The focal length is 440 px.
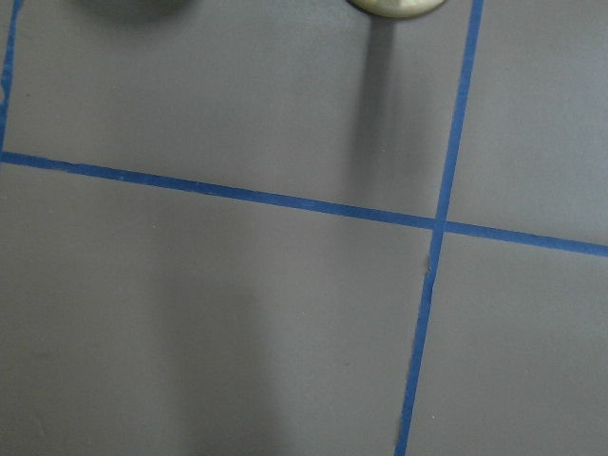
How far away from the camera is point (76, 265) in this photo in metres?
0.391

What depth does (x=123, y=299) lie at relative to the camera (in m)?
0.393

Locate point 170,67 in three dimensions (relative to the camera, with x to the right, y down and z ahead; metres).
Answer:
(-0.118, -0.139, 0.386)

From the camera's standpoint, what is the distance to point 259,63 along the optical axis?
0.388 meters

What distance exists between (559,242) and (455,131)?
140 millimetres

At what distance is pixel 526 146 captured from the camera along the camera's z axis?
0.397 m

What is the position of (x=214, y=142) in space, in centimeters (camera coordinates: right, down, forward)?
(-8.1, -7.5, 39.0)

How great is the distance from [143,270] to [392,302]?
0.226 m

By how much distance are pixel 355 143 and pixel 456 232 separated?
12.2 centimetres

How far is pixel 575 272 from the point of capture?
0.403 m

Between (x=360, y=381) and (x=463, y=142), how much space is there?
0.236m

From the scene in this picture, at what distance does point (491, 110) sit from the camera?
0.395 meters

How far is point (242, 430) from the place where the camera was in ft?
1.317

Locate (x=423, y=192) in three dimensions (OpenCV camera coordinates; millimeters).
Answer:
(106, -31, 396)

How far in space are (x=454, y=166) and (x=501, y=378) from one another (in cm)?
20.0

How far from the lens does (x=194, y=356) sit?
1.303ft

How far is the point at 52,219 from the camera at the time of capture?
0.389 m

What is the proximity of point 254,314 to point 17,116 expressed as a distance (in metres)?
0.272
